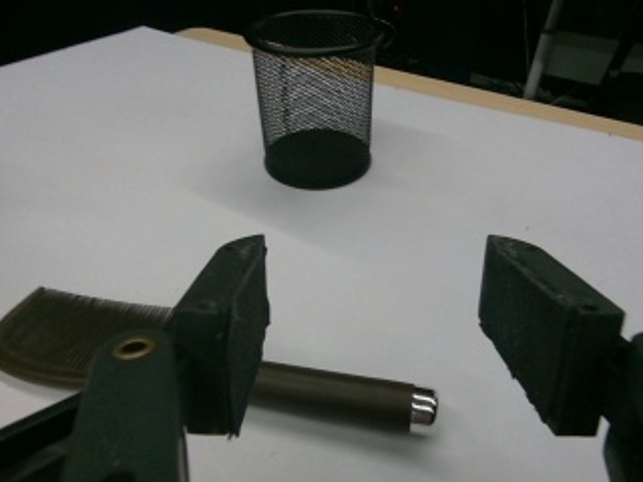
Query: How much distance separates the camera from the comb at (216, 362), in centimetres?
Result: Maybe 7.1 cm.
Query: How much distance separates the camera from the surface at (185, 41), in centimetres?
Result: Maybe 57.1 cm.
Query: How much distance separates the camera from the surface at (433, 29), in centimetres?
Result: Maybe 171.8 cm.
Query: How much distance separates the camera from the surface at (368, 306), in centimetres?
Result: Maybe 23.4 cm.
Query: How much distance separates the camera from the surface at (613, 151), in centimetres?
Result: Maybe 34.8 cm.
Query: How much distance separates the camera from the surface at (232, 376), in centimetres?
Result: Maybe 7.3 cm.
